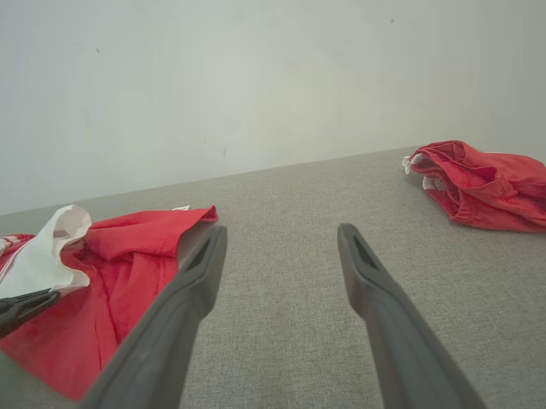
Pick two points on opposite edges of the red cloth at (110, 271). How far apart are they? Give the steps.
True span ≈ 18.9 cm
Endpoints: (33, 374), (158, 210)
Span in pixels = √((158 − 33)² + (374 − 210)²) = 206 px
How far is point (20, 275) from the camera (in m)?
0.254
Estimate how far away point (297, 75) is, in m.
0.559
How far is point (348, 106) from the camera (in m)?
0.591
